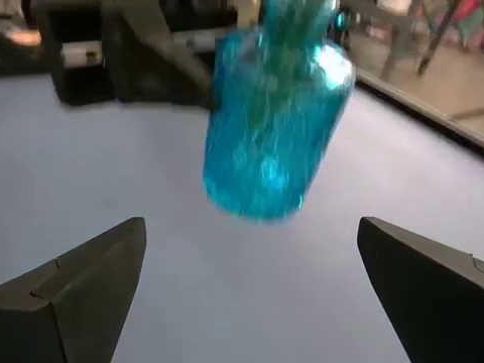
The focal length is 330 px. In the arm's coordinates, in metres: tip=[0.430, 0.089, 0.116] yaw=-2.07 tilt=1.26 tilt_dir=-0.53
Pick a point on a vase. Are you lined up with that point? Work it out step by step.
Vase: at (275, 121)
Spot straight below the gripper: below the image
Gap right in the image ≈ 0.008 m
Gap up in the image ≈ 0.051 m
Image right, in the arm's axes = (cos(yaw), sin(yaw)) = (cos(-2.07), sin(-2.07)) = (-0.479, -0.878)
Image up, in the arm's axes = (-sin(yaw), cos(yaw)) = (0.878, -0.479)
Move = gap right × image right + gap up × image up = 0.008 × (-0.479, -0.878) + 0.051 × (0.878, -0.479) = (0.041, -0.031) m
New position = tip + move = (0.430, 0.089) + (0.041, -0.031) = (0.471, 0.058) m
Length of the move = √(0.041² + (-0.031)²) = 0.051 m
Lined up (within 0.02 m)? 0.051 ≥ 0.02, so no
